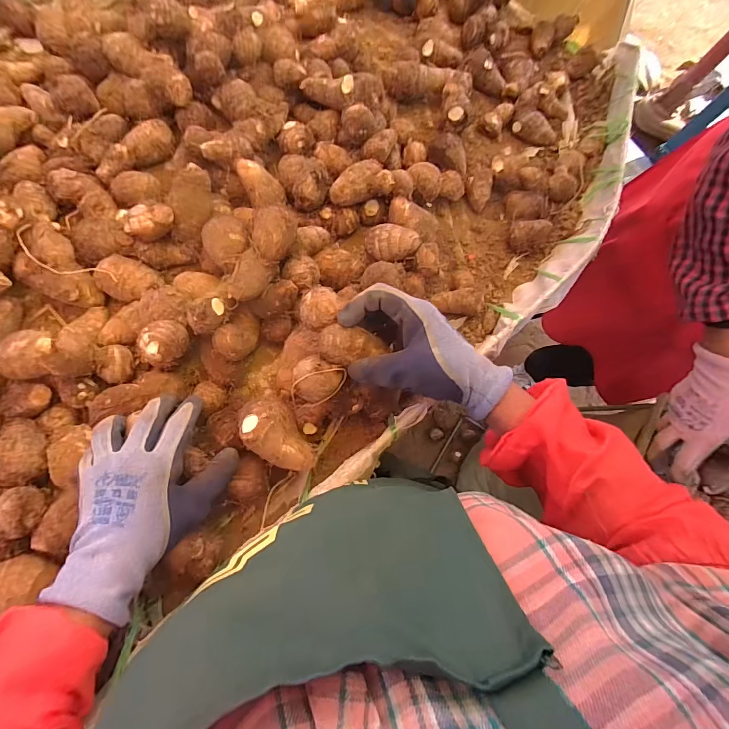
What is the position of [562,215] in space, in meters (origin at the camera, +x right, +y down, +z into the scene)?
(0.280, -0.212, 0.562)

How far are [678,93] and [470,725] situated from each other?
267.0 cm

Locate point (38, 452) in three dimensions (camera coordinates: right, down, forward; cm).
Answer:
(-30.6, 8.1, 36.4)

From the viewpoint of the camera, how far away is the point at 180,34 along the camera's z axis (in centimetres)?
49.2

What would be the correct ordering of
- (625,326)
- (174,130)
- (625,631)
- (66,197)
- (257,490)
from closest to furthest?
1. (625,631)
2. (257,490)
3. (66,197)
4. (174,130)
5. (625,326)

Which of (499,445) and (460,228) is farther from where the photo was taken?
(460,228)

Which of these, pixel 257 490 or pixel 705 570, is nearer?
pixel 705 570

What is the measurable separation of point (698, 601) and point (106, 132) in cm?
70.6

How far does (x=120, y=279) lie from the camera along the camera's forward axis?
415 millimetres

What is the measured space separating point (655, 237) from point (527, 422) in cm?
50.7

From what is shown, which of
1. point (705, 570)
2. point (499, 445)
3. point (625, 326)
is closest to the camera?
point (705, 570)

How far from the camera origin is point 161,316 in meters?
0.39

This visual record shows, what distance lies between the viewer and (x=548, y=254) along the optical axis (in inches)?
21.49

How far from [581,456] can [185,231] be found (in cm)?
45.7

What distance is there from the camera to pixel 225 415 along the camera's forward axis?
1.313ft

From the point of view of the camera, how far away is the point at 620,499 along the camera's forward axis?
316 mm

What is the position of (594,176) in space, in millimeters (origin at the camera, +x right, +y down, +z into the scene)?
(334, -276, 576)

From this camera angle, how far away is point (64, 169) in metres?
0.45

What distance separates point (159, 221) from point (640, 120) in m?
2.52

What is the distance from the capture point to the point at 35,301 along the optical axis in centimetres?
43.0

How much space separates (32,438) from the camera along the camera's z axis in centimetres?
36.8

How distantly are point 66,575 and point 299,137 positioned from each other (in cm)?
49.8

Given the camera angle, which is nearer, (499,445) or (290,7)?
(499,445)
